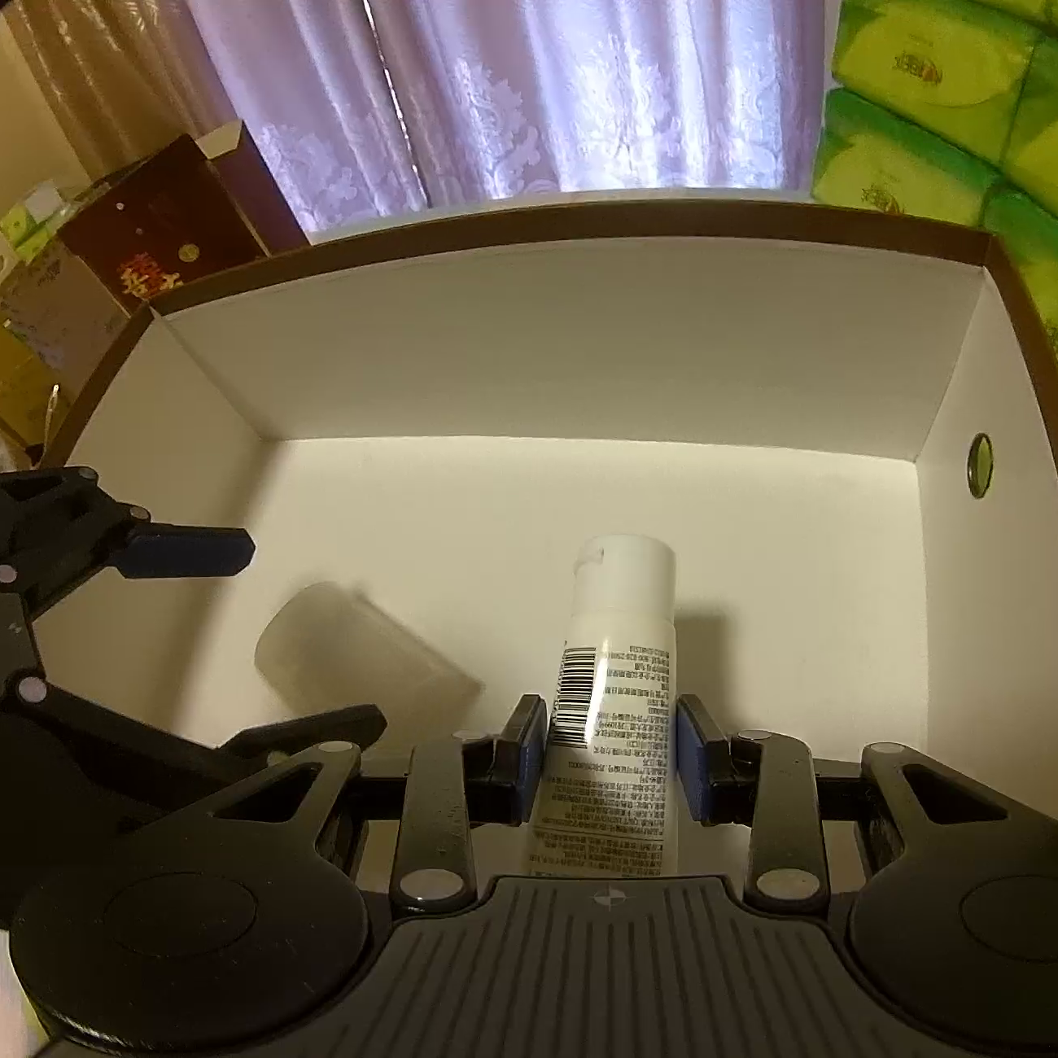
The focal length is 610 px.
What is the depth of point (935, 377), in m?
0.184
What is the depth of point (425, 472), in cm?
26.9
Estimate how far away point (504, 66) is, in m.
0.883
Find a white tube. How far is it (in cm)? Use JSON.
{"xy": [603, 813], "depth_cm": 11.9}
